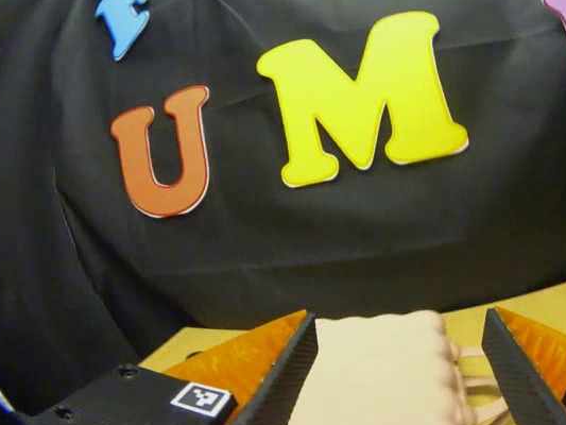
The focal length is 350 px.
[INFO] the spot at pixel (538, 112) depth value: 404mm.
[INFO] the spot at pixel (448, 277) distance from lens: 548mm.
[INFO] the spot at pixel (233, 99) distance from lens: 631mm.
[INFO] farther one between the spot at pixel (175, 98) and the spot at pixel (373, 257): The spot at pixel (175, 98).
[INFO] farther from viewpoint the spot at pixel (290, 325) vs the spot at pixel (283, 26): The spot at pixel (283, 26).
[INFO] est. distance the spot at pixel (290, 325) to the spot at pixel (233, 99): 585mm.
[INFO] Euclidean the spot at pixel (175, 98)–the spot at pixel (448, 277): 700mm.
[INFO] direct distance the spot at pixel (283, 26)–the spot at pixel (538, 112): 506mm.
